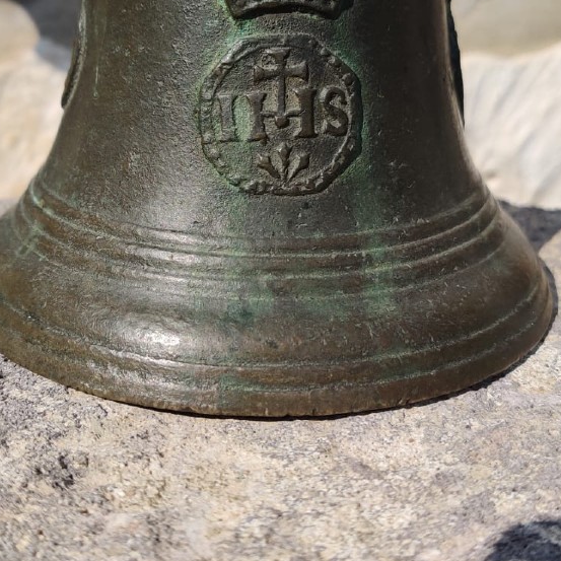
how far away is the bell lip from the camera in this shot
24.6 cm
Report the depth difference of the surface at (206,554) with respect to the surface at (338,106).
-3.6 cm
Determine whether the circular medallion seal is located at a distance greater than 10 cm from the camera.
yes
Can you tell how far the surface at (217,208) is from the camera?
25.7 cm
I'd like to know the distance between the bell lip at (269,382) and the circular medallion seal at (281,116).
4.2 cm
